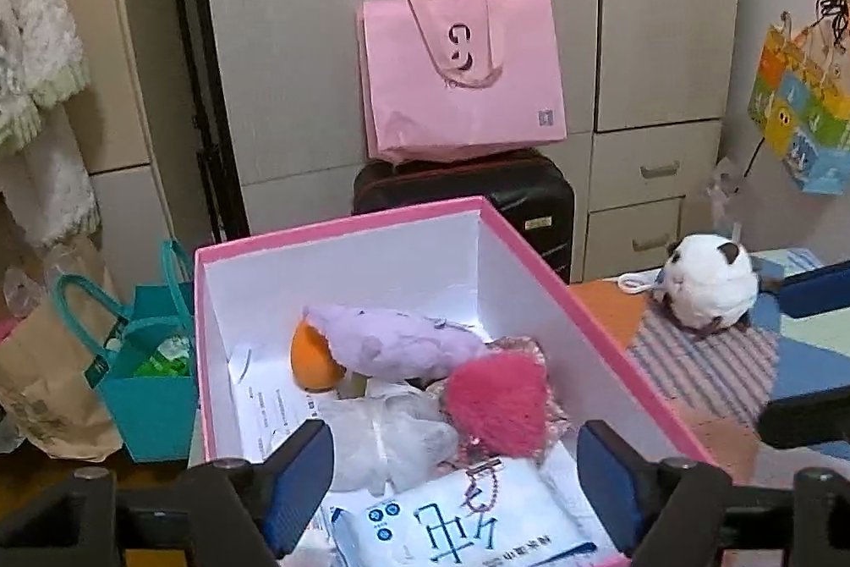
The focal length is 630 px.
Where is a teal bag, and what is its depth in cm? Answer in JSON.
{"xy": [150, 382], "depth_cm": 88.5}
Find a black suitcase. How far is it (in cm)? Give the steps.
Location: (527, 195)
Edges: (376, 160), (573, 223)
Size in pixels = √((573 − 376)² + (223 − 160)²) = 207 px
Real size ≈ 35.8 cm
Depth = focal length × real size / size in pixels = 630 × 35.8 / 207 = 109.0 cm
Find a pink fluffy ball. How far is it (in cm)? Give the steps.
Location: (497, 403)
Edges: (442, 397), (550, 406)
Size in pixels = √((550 − 442)² + (406 − 397)²) = 108 px
Real size ≈ 6.1 cm
Depth = focal length × real size / size in pixels = 630 × 6.1 / 108 = 35.6 cm
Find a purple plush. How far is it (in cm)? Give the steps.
Location: (400, 344)
Edges: (323, 339), (483, 354)
Size in pixels = √((483 − 323)² + (354 − 339)²) = 161 px
Real size ≈ 9.4 cm
Depth = focal length × real size / size in pixels = 630 × 9.4 / 161 = 36.8 cm
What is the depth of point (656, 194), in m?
1.377
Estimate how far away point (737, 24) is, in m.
1.198
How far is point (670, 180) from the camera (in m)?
1.365
